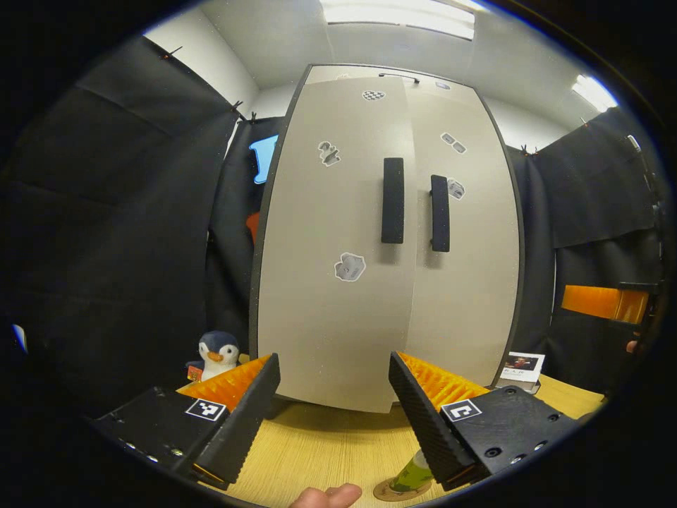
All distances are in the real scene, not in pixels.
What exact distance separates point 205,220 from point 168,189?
0.789 feet

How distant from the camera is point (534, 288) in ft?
2.313

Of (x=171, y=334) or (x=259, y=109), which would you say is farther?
(x=259, y=109)

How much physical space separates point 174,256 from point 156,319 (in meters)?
0.260

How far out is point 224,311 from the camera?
2.863 feet

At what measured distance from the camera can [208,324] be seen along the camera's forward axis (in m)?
0.830

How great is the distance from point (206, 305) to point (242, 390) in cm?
91.7

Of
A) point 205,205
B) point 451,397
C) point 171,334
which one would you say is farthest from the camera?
point 205,205

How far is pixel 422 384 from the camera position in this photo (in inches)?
3.81

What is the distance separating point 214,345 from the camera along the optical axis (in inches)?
16.17

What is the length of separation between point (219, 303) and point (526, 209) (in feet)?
4.685

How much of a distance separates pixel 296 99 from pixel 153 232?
1.970 ft

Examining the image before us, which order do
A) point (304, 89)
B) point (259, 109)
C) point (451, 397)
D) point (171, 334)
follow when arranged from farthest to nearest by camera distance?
point (259, 109), point (171, 334), point (304, 89), point (451, 397)

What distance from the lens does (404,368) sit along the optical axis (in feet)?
0.386

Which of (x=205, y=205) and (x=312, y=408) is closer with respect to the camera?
(x=312, y=408)

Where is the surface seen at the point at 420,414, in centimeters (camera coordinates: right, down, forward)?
(3.8, 8.4, 7.5)

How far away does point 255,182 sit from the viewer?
2.892ft

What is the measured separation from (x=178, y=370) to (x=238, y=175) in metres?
0.938

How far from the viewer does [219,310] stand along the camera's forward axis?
0.863 metres

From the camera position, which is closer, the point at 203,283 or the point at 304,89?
the point at 304,89

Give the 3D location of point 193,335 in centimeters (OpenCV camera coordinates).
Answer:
(-58.0, 36.3, 72.0)

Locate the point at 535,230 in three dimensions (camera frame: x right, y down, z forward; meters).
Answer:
(0.870, -0.126, 0.717)

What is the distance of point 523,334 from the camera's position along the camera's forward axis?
0.703 m
